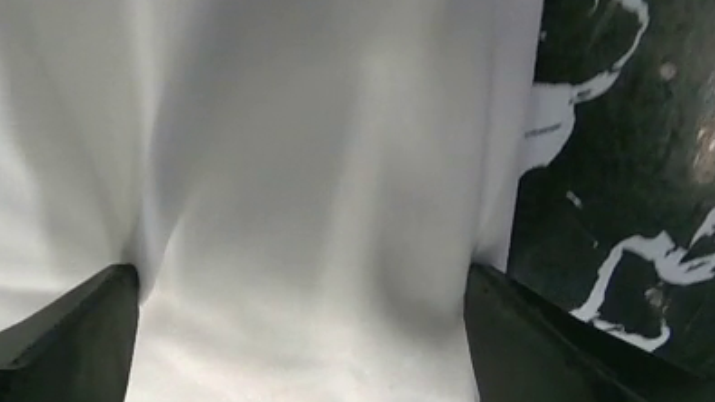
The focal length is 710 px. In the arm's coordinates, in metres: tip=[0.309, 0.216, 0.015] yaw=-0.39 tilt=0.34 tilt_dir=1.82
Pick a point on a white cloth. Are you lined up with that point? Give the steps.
White cloth: at (185, 11)
Going straight down, the gripper lands at: (299, 282)
Error right in the image ~ -0.019 m
Error up in the image ~ 0.058 m
Image right, in the arm's axes = (cos(yaw), sin(yaw)) = (cos(-0.39), sin(-0.39)) = (0.925, -0.380)
Image up, in the arm's axes = (-sin(yaw), cos(yaw)) = (0.380, 0.925)
Move = error right * image right + error up * image up = -0.019 * (0.925, -0.380) + 0.058 * (0.380, 0.925) = (0.004, 0.061) m
Goal = tip + move = (0.309, 0.216) + (0.004, 0.061) = (0.313, 0.277) m
Length of the move = sqrt(0.004**2 + 0.061**2) = 0.061 m
Lined up (within 0.02 m)? 0.061 >= 0.02, so no
